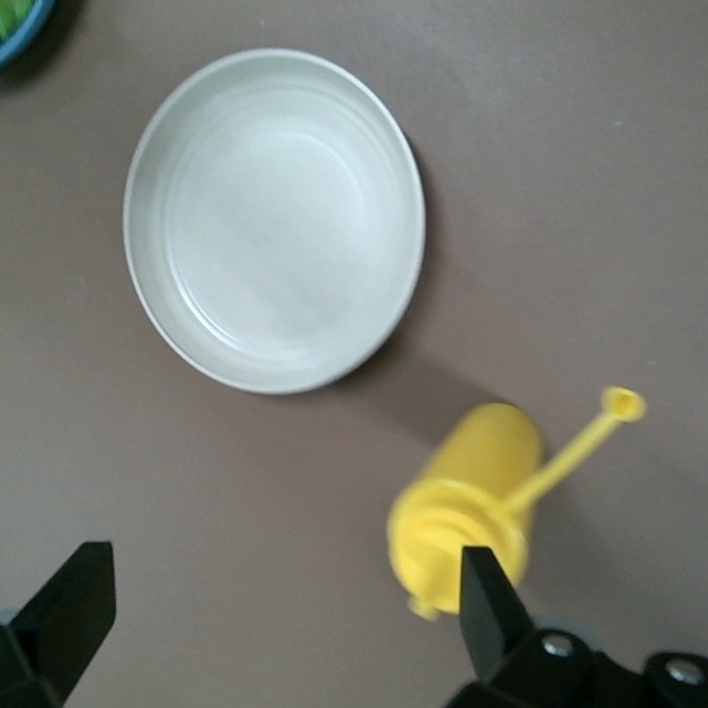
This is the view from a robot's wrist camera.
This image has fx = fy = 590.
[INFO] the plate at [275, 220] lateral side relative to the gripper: Left.
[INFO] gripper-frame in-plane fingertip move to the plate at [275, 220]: Left by 2.2 cm, up by 11.2 cm.
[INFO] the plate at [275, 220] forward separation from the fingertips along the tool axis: 21.3 cm.
